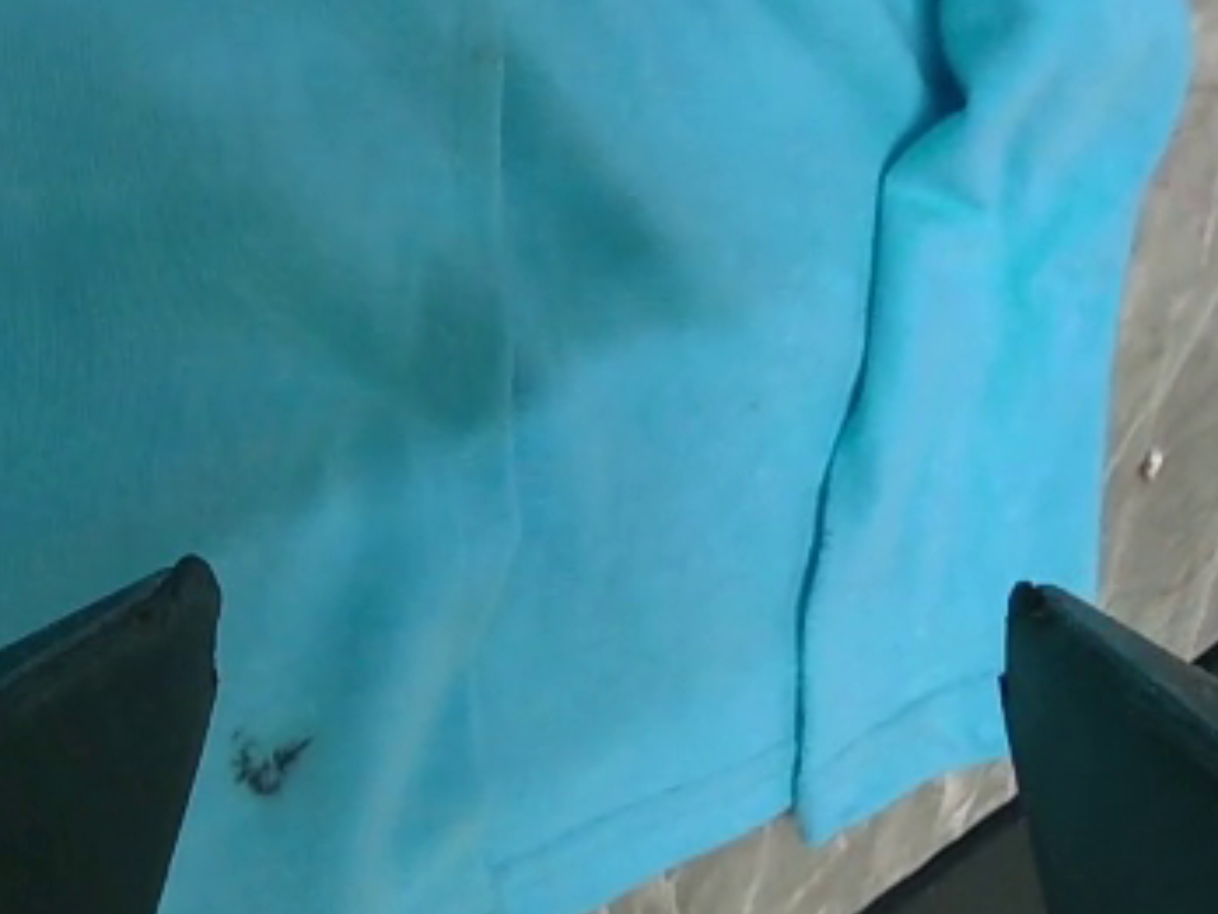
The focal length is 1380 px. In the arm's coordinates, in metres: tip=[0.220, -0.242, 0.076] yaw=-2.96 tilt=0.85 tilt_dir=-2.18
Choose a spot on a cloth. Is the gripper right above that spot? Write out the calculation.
Cloth: pixel (474, 117)
Going straight down, the gripper lands at: (338, 452)
Offset right in the picture ~ 0.023 m
Offset up in the picture ~ 0.046 m
Picture right, in the arm's axes = (cos(yaw), sin(yaw)) = (cos(-2.96), sin(-2.96)) = (-0.984, -0.181)
Picture up, in the arm's axes = (-sin(yaw), cos(yaw)) = (0.181, -0.984)
Move = offset right * picture right + offset up * picture up = 0.023 * (-0.984, -0.181) + 0.046 * (0.181, -0.984) = (-0.014, -0.049) m
New position = tip + move = (0.220, -0.242) + (-0.014, -0.049) = (0.206, -0.291) m
Length of the move = sqrt((-0.014)**2 + (-0.049)**2) = 0.051 m
Lined up (within 0.02 m)? 0.051 >= 0.02, so no
